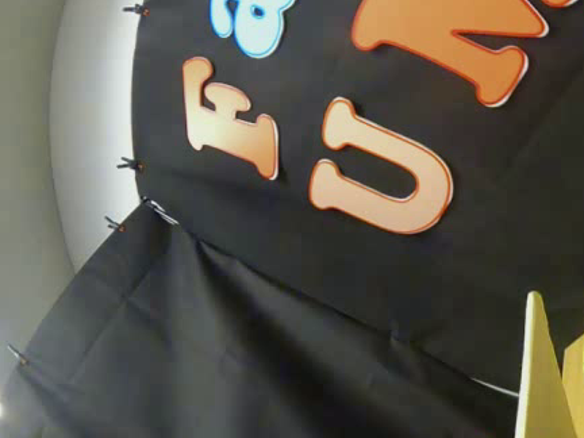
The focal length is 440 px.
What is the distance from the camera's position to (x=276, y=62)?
0.839 m

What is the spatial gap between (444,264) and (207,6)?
2.761 ft

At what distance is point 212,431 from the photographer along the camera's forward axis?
3.080ft

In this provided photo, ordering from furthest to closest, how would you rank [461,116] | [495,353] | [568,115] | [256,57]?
[495,353], [256,57], [461,116], [568,115]

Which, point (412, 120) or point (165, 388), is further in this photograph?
point (165, 388)

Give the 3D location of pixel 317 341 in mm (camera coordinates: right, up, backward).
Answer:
(47, -329, -1036)

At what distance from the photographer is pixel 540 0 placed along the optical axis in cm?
49.6

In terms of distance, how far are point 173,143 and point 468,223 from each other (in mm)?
814

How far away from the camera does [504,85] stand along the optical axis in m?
0.603

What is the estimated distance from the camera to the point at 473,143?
69.4 centimetres

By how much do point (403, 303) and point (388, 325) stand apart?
4.26 inches

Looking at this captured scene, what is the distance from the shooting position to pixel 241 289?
1168 millimetres

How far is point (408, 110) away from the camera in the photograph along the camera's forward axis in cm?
73.0

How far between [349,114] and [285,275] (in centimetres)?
57.8

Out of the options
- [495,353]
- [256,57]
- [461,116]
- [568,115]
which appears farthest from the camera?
[495,353]

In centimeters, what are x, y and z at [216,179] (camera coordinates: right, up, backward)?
(-20.3, 11.7, -115.5)

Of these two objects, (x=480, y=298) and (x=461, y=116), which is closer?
(x=461, y=116)

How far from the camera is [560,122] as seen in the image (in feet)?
1.903

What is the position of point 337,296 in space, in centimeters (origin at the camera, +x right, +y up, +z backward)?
(11.5, -23.1, -115.0)

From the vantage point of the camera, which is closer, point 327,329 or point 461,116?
point 461,116

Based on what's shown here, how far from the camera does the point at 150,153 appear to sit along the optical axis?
4.188 feet

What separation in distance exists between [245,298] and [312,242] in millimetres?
256

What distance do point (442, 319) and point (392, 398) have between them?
253mm
